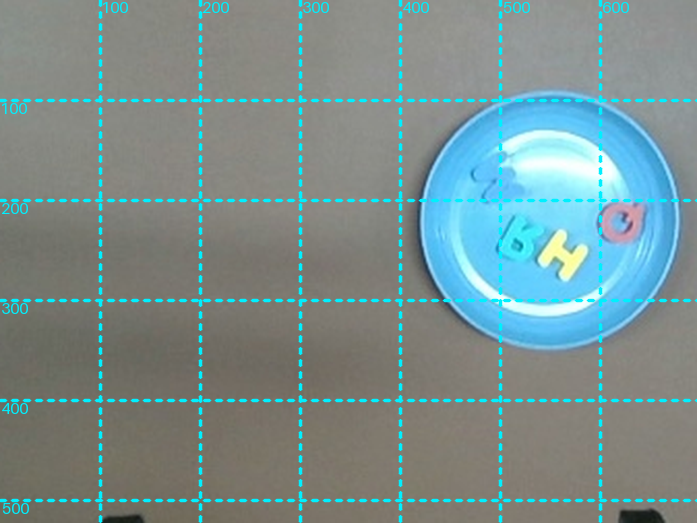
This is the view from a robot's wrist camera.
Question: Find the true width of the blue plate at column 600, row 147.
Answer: 20.0 centimeters

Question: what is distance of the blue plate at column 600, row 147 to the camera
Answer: 62.5 centimeters

